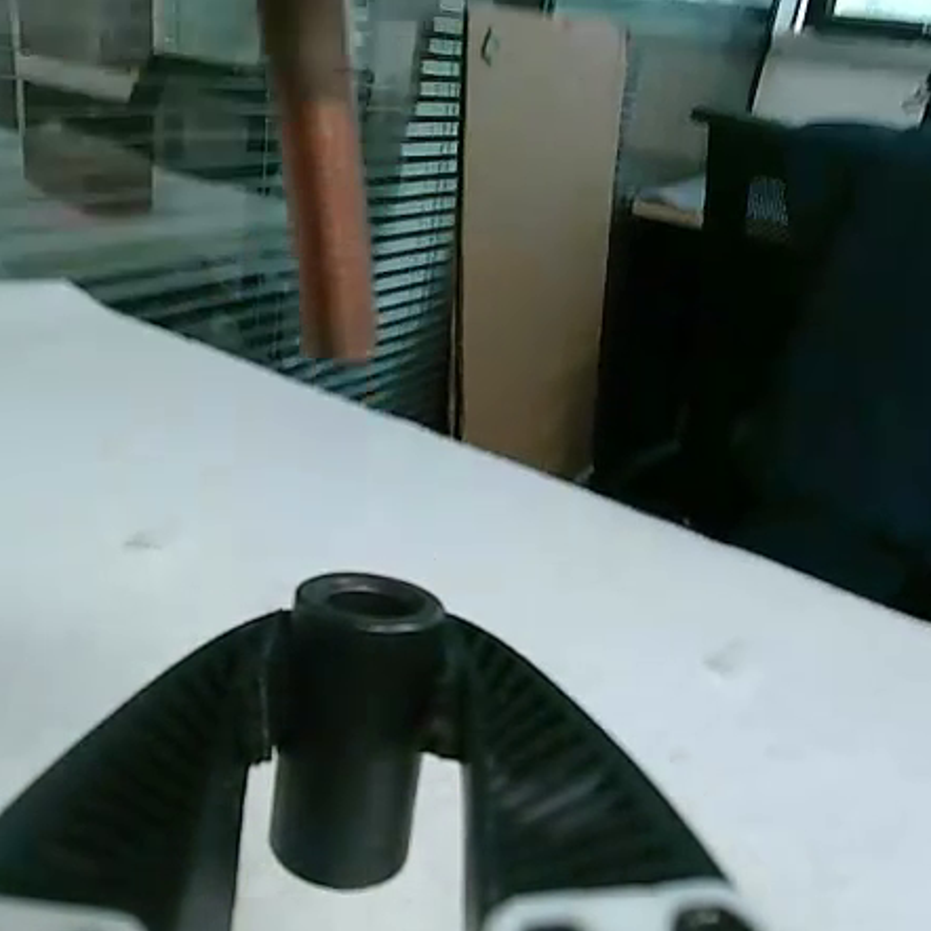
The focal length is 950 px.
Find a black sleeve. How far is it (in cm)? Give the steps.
Pixel: (357, 715)
Edge pixels: (364, 573), (364, 887)
Size in the image = 887 - 573 = 314 px
Actual size ≈ 4.2 cm
Distance from the camera = focal length * actual size / size in the image = 950 * 4.2 / 314 = 12.7 cm
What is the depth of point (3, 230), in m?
0.84
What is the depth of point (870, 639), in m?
0.40
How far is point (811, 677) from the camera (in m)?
0.37
